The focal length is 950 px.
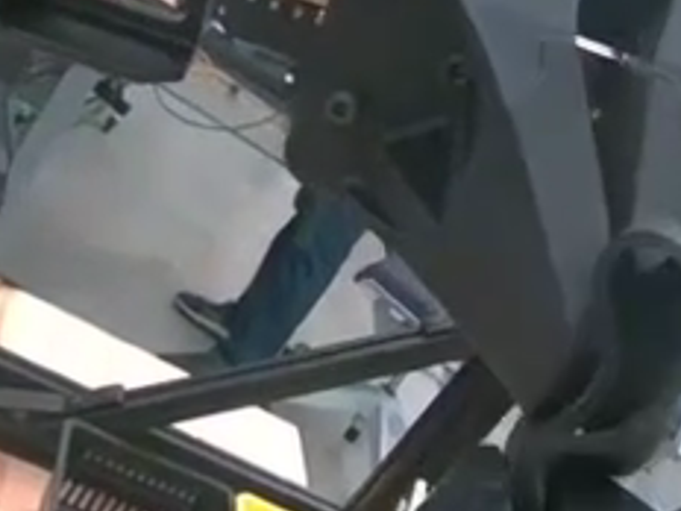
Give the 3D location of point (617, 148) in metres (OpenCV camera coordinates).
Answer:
(0.036, -0.014, 0.121)

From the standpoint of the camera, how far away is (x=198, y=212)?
3.580 meters

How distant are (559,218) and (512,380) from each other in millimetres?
19

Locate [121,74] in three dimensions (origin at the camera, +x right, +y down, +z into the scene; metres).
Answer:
(-0.038, -0.032, 0.177)

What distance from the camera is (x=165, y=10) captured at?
0.175 metres

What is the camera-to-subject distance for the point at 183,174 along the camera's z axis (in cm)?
381.2

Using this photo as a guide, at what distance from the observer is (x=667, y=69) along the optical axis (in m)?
0.130

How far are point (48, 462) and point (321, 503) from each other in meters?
0.194

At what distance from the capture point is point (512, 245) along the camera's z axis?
0.355 feet

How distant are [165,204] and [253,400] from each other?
2948 millimetres

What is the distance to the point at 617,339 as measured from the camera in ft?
0.313

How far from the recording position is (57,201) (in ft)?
9.748

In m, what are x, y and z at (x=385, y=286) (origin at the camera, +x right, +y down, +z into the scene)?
(0.127, 0.084, 2.524)

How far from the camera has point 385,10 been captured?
14.1 centimetres

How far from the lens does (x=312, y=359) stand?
23.41 inches

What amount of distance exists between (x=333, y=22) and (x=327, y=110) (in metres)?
0.014
